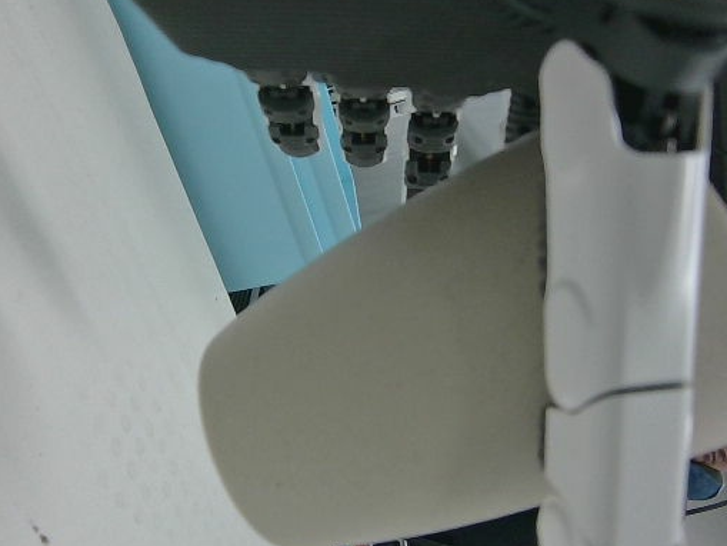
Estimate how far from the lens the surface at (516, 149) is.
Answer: about 10.7 cm
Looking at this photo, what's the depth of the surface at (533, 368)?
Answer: about 10.0 cm
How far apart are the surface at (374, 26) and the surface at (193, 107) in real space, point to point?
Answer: about 44.9 cm
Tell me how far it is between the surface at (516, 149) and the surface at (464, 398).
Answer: about 4.1 cm
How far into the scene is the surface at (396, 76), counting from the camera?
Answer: about 8.9 cm
